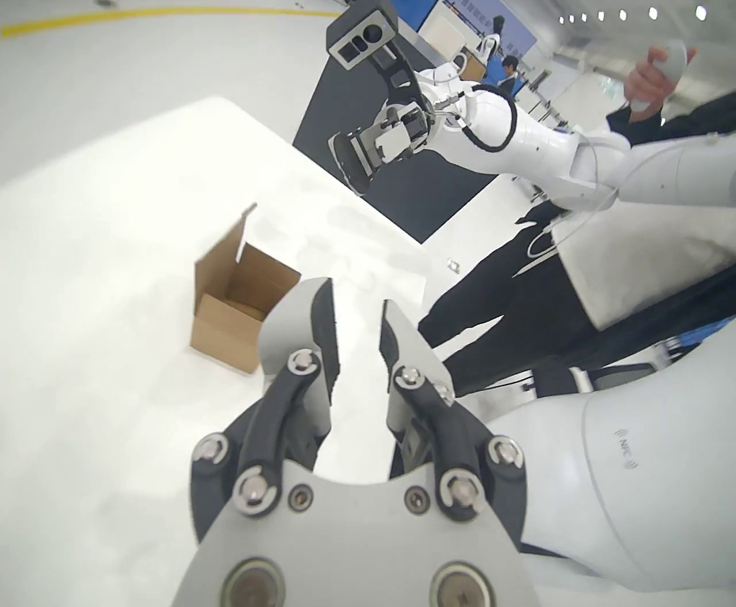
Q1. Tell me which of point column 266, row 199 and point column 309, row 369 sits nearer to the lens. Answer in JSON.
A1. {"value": "point column 309, row 369"}

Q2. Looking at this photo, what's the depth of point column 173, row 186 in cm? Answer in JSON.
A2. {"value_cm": 40.9}

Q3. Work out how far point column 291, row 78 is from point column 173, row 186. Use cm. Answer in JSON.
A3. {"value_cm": 250.2}

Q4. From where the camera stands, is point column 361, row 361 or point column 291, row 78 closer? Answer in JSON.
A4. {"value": "point column 361, row 361"}

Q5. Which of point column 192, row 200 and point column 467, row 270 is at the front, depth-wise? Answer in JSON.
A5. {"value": "point column 192, row 200"}

